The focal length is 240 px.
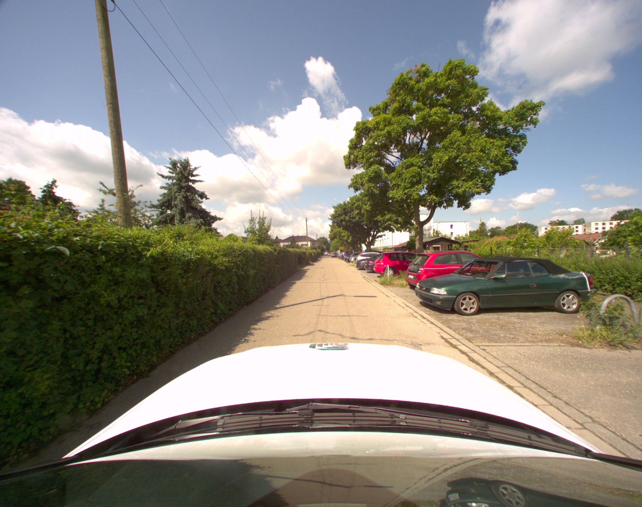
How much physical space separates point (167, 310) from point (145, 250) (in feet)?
3.30

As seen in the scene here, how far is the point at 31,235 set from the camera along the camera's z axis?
2003 mm

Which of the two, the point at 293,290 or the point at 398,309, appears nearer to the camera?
the point at 398,309

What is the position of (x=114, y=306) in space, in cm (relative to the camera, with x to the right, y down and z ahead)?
(-251, 64, 285)

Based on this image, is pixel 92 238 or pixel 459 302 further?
pixel 459 302

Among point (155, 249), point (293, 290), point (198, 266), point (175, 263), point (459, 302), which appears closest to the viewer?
point (155, 249)

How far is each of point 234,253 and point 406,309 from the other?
4.75m

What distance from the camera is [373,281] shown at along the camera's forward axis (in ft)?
39.5

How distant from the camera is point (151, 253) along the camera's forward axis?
3.27 m

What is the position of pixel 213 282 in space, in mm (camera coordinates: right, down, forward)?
(-2433, 656, 5197)

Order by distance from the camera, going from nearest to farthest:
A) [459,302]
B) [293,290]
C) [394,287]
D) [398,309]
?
[459,302], [398,309], [293,290], [394,287]

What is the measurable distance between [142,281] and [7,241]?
1.49m

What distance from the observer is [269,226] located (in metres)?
12.7

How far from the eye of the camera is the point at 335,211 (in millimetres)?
25938

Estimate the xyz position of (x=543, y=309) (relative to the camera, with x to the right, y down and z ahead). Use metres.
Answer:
(5.53, 1.43, 6.11)

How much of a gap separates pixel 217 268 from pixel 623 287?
457 inches

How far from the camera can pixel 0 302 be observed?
180 centimetres

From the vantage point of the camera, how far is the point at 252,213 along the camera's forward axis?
1276 centimetres

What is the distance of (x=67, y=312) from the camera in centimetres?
237

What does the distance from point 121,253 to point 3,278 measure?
116 cm

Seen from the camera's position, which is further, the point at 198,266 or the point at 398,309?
the point at 398,309

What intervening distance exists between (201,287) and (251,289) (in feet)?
9.73

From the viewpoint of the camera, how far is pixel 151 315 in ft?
11.1
